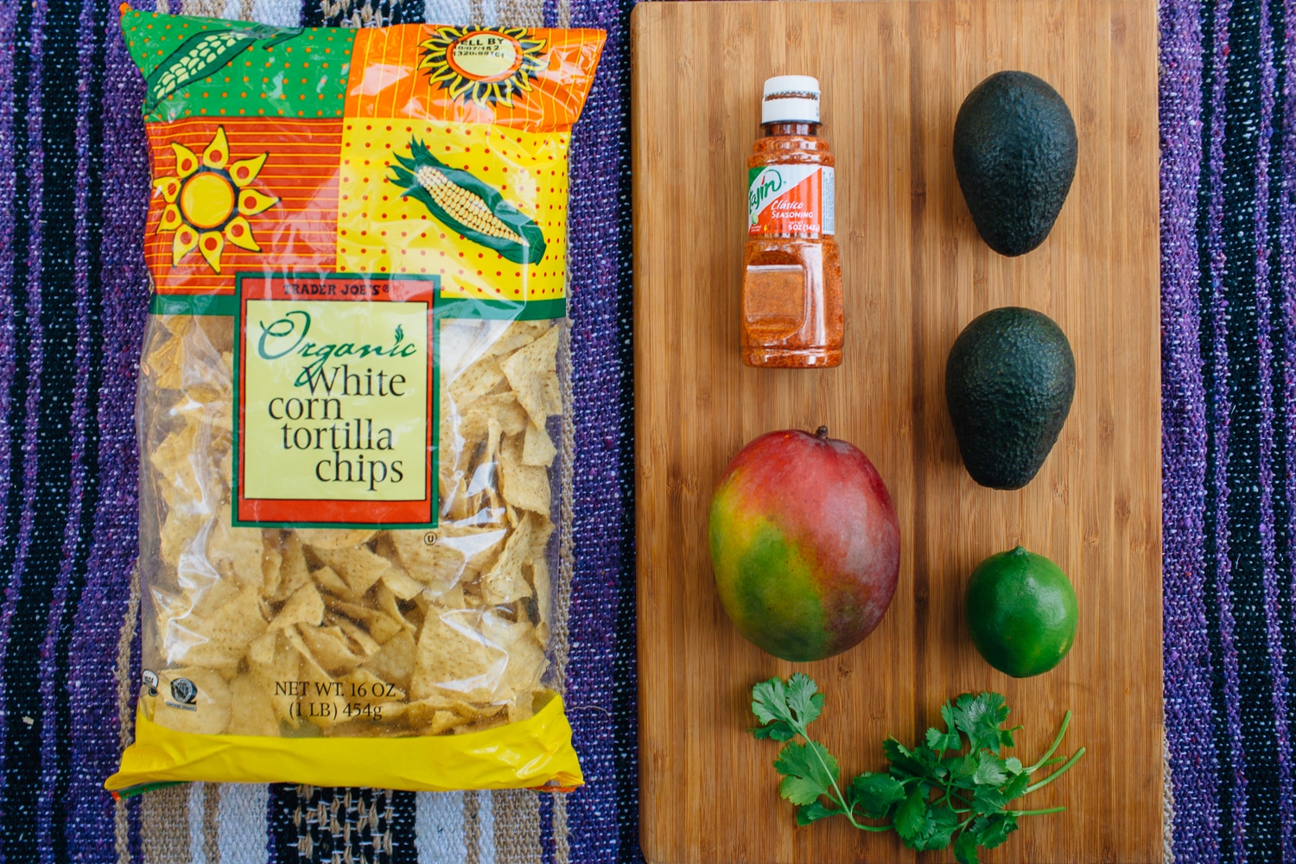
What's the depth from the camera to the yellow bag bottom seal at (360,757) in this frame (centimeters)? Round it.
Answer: about 56 cm
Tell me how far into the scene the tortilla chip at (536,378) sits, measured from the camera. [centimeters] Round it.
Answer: about 57 cm
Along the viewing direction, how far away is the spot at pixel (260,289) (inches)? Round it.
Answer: about 22 in
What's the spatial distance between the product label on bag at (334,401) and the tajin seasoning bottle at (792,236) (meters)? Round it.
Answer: about 0.25 m
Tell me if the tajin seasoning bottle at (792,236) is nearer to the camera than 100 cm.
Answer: yes
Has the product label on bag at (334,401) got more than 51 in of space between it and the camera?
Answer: no
